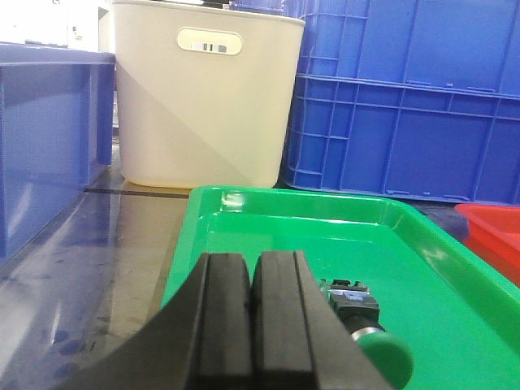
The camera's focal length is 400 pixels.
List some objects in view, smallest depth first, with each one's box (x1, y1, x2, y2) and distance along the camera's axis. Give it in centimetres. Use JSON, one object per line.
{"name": "green plastic tray", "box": [163, 187, 520, 390], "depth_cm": 30.8}
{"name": "blue plastic bin", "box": [0, 43, 115, 265], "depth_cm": 38.5}
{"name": "red plastic tray", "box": [455, 203, 520, 287], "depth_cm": 41.8}
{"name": "beige plastic bin", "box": [114, 0, 304, 188], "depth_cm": 50.2}
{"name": "blue plastic crate", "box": [284, 0, 520, 95], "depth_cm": 54.2}
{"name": "blue plastic crate", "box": [284, 75, 520, 204], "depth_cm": 56.5}

